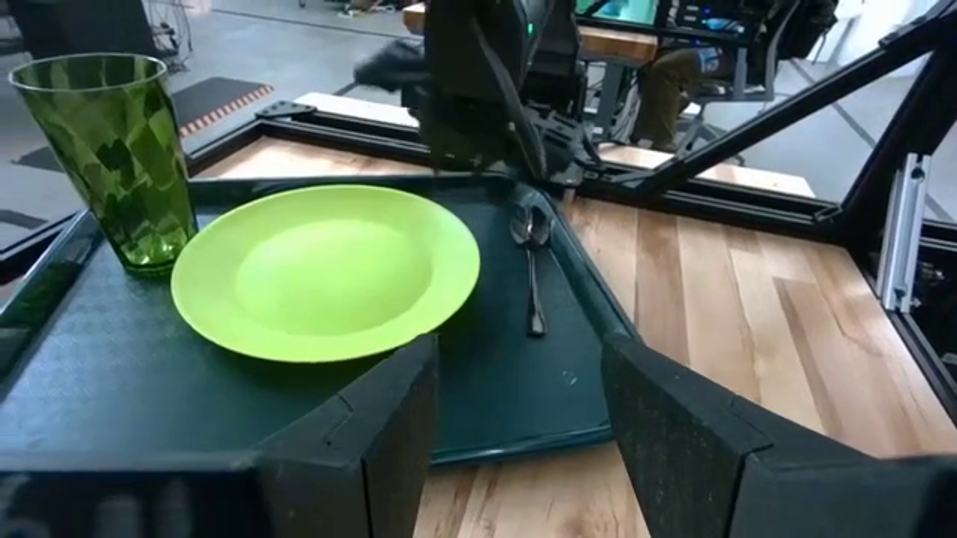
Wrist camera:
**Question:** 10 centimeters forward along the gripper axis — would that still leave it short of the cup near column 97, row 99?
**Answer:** yes

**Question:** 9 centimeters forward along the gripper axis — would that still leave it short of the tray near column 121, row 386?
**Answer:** yes

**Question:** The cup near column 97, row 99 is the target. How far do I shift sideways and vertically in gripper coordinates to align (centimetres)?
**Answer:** left 25.8 / up 5.5

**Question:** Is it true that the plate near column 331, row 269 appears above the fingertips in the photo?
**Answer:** yes

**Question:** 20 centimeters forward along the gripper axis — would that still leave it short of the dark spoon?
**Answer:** yes

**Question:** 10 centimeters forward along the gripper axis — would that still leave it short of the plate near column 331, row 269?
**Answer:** yes

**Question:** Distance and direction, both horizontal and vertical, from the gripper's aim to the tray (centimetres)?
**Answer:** left 24.8 / down 12.3

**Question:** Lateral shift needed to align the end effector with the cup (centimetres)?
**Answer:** left 25.8

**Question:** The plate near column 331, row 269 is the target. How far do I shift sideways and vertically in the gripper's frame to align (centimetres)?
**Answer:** left 14.2 / down 8.6

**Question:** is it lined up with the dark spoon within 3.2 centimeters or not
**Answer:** no

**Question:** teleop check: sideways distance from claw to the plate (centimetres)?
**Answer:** left 14.2

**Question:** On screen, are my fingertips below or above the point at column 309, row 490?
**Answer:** above

